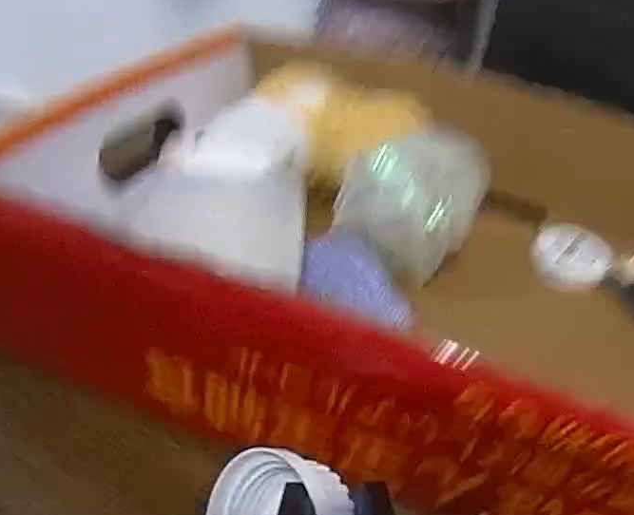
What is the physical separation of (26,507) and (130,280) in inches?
3.04

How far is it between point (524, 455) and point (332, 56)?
0.268 m

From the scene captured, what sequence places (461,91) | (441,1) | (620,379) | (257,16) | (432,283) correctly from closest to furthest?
(620,379), (432,283), (461,91), (441,1), (257,16)

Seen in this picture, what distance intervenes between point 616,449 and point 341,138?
0.714 feet

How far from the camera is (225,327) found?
185 millimetres

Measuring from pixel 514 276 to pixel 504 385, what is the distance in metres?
0.171

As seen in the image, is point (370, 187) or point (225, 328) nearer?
point (225, 328)

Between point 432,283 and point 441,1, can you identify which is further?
point 441,1

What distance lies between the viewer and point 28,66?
0.815 metres

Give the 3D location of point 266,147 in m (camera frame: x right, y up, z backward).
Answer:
(-0.022, 0.048, -0.306)

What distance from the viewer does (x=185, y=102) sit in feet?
1.124

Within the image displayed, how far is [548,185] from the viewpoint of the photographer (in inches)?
14.36

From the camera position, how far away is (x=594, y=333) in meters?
0.292

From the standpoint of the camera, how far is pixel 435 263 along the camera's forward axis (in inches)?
11.69

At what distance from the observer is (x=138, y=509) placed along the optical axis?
0.196m

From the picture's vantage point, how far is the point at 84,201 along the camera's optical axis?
0.279m

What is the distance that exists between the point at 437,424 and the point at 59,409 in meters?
0.130

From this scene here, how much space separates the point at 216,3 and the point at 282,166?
0.395m

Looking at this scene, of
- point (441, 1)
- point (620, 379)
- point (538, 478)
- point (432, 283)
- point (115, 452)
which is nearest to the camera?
point (538, 478)

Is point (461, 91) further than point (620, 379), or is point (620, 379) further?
point (461, 91)

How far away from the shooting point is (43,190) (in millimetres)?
256

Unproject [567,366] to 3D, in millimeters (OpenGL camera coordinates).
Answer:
(102, -43, -273)

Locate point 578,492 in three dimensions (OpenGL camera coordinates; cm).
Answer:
(6.7, -6.0, -16.6)
